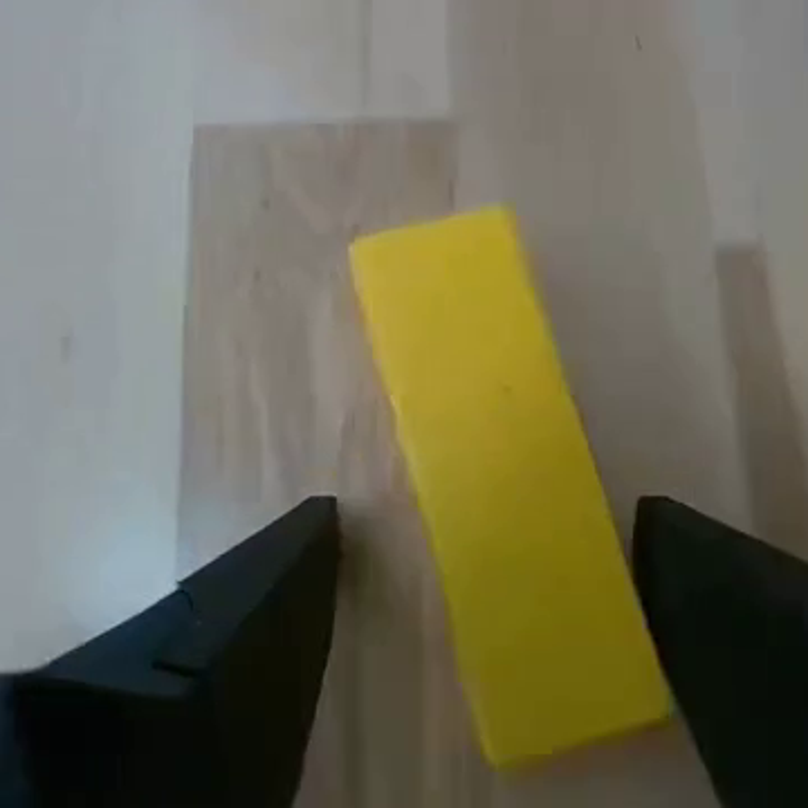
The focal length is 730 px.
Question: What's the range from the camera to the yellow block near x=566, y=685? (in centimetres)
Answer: Approx. 9.3 cm.

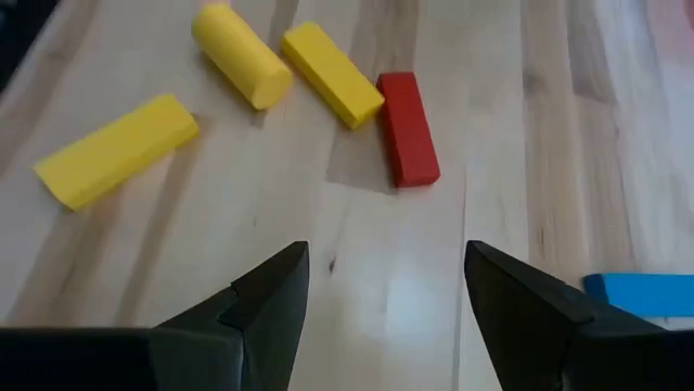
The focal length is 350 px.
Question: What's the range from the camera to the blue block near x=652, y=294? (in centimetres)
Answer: Approx. 20.7 cm.

